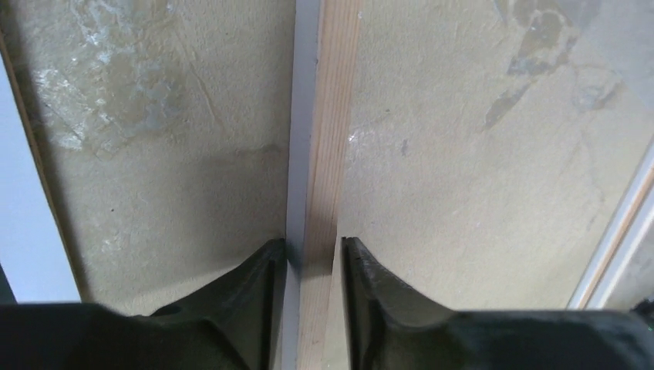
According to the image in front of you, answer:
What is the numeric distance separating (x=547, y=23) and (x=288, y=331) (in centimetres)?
19.9

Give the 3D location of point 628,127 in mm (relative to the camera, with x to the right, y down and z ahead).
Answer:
(219, -45, 243)

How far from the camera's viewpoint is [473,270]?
23.3cm

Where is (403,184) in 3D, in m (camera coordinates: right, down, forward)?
(0.036, -0.002, 0.168)

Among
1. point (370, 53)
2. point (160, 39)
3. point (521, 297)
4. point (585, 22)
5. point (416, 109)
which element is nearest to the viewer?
point (160, 39)

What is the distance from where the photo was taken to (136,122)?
106mm

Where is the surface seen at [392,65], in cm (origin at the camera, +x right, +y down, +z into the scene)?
(2.5, -5.1, 13.7)

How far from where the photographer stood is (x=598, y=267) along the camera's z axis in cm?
33.2

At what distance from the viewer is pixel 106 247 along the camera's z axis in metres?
0.12

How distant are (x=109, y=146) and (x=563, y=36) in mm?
216

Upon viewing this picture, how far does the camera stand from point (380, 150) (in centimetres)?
15.3

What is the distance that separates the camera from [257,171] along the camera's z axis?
131 mm

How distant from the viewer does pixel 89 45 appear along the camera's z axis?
9.3 cm

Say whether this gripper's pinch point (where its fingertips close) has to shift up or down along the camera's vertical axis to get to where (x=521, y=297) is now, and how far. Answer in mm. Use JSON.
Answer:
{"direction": "down", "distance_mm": 70}

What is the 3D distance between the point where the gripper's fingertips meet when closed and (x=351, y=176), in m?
0.04

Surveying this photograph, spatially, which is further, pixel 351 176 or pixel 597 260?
pixel 597 260

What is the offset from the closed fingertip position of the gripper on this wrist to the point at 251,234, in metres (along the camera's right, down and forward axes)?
(-0.027, -0.005, -0.006)

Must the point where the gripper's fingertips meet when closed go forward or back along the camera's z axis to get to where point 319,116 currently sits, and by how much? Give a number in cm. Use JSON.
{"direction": "back", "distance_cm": 3.4}

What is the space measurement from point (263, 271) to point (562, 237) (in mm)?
273

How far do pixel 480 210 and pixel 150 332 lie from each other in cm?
20.1

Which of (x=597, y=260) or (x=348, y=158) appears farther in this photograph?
(x=597, y=260)

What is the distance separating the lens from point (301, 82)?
0.381 ft

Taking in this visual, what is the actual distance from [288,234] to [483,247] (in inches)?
5.85

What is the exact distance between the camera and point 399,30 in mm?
132

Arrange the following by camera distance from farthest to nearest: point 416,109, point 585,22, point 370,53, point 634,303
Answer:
point 634,303, point 585,22, point 416,109, point 370,53

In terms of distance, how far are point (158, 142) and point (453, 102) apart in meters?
0.13
